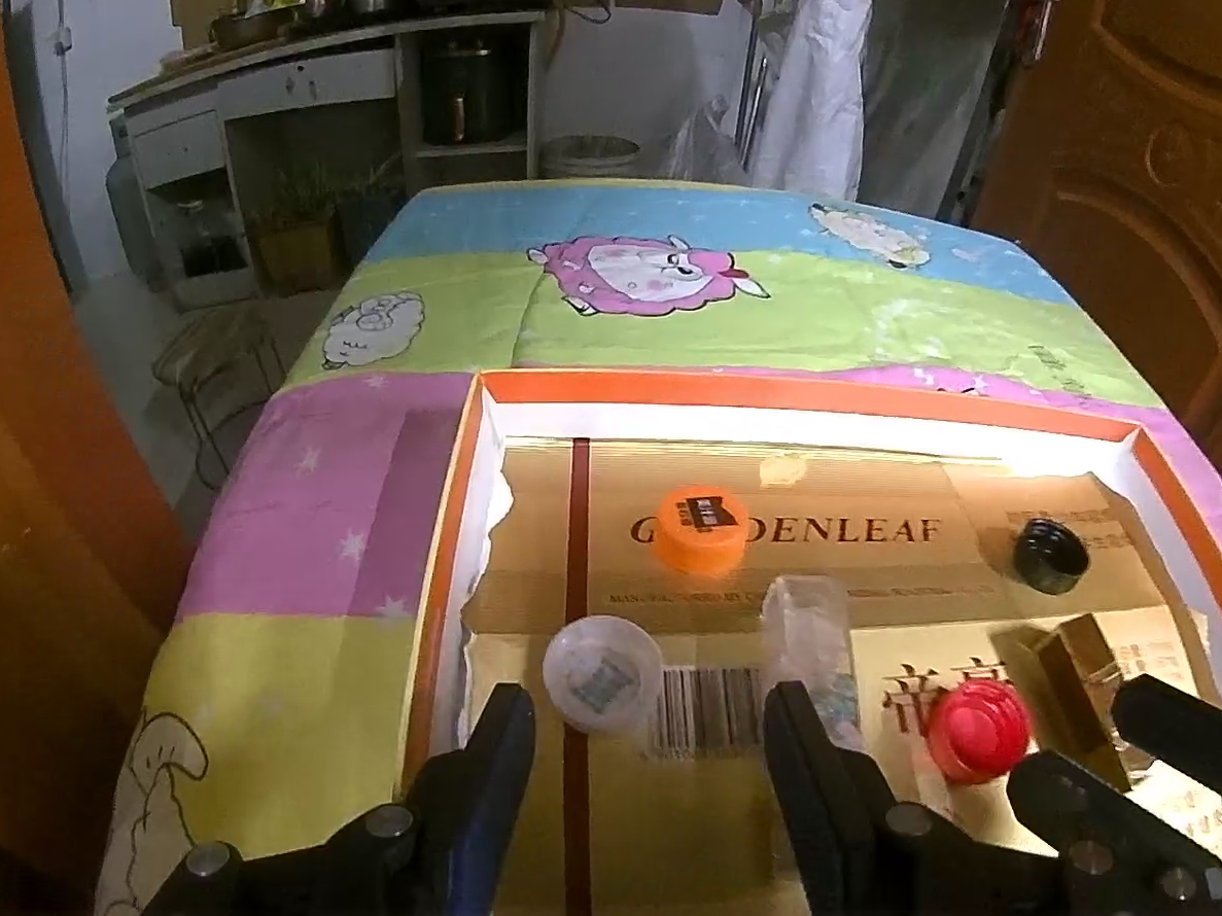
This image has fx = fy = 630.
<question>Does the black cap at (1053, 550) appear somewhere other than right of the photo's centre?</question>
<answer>no</answer>
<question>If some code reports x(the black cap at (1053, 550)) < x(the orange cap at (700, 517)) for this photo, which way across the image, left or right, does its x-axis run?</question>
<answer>left</answer>
